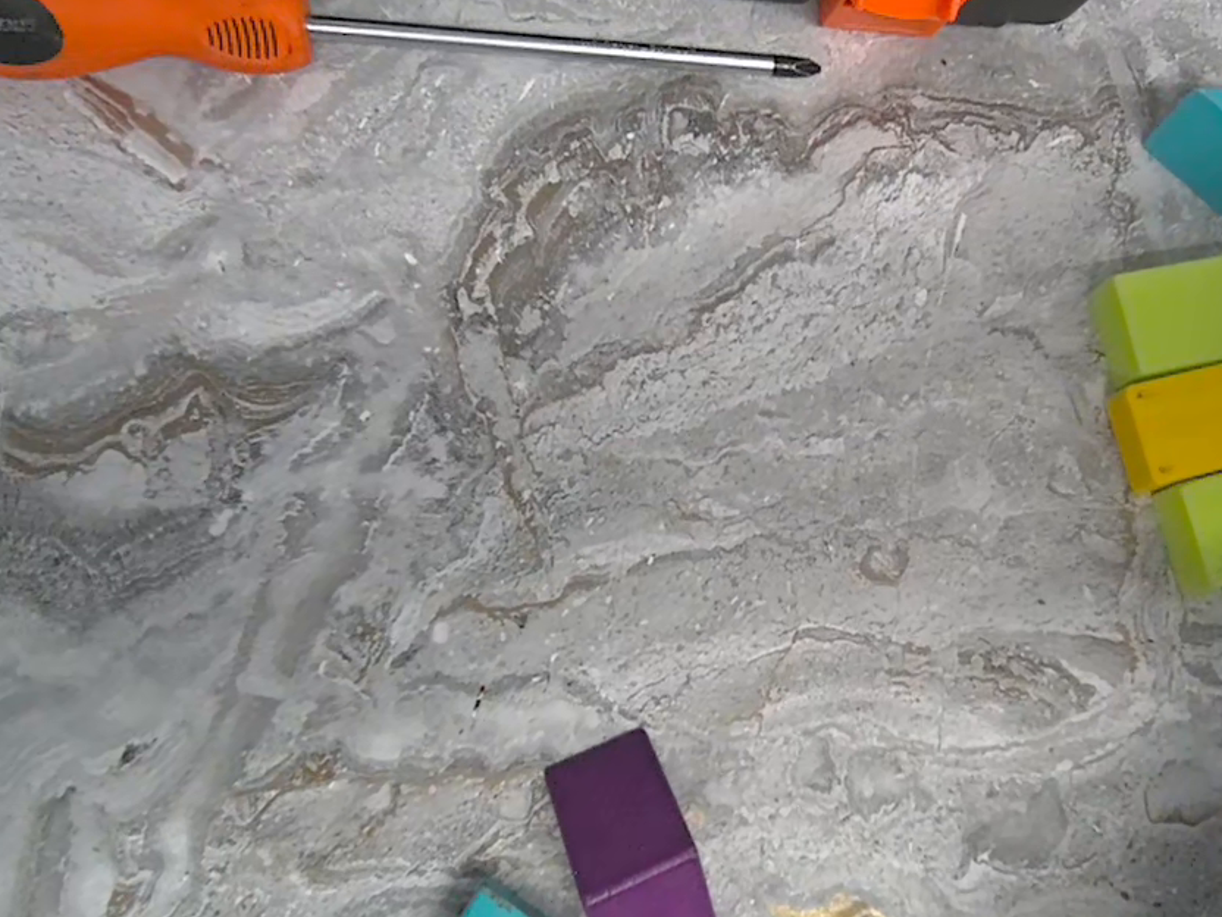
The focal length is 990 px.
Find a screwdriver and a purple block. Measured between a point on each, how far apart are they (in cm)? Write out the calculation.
Screwdriver: pixel (27, 5), depth ≈ 25.2 cm
Purple block: pixel (624, 831), depth ≈ 24.1 cm
Gap across the image ≈ 24.7 cm
Depth gap = 25.2 - 24.1 = 1.1 cm
Total distance = sqrt(gap across the image^2 + depth gap^2) = sqrt(24.7^2 + 1.1^2) = 24.7 cm
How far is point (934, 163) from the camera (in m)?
0.308
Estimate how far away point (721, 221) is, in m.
0.295
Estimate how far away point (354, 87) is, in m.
0.288
